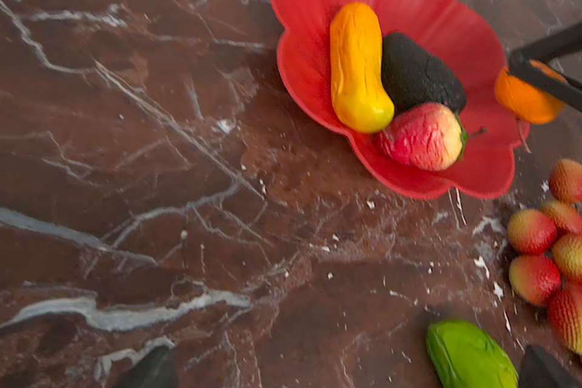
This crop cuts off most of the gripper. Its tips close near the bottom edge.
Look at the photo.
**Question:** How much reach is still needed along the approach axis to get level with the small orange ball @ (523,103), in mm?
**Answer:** 215 millimetres

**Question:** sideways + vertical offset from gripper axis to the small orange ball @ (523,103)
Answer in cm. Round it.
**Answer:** 13 centimetres to the right and 3 centimetres down

